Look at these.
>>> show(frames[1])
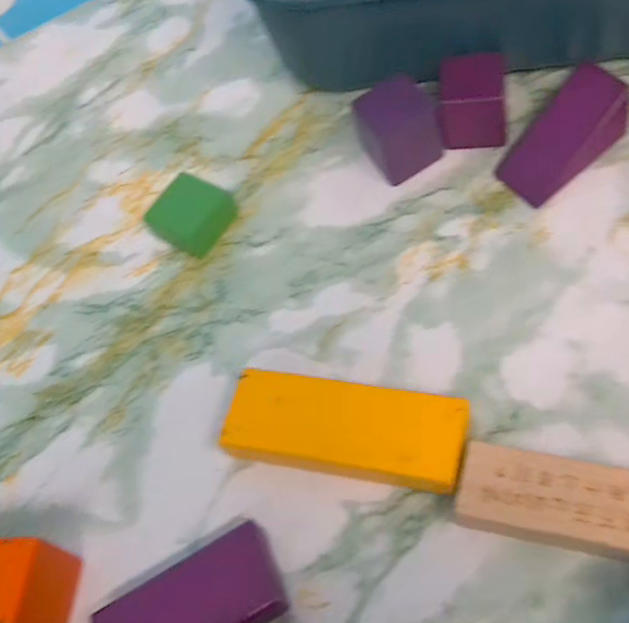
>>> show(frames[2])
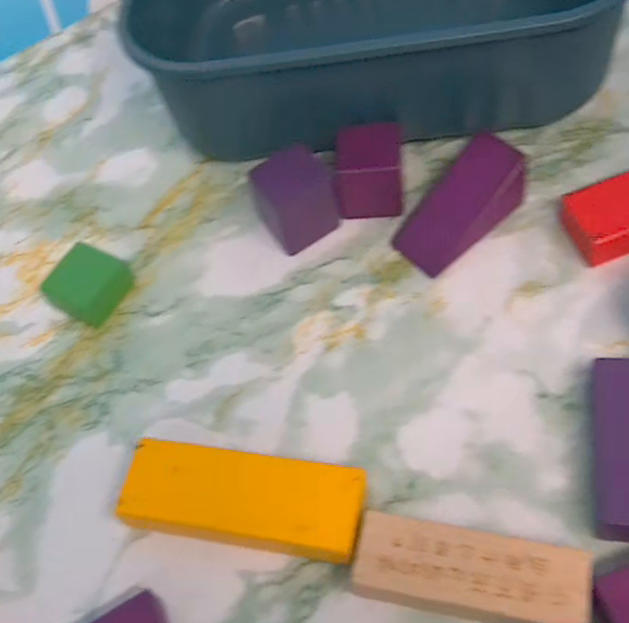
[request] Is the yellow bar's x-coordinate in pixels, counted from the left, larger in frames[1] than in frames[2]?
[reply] yes
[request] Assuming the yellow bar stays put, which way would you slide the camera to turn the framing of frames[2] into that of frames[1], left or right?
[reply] left
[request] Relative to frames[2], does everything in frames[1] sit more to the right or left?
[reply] right
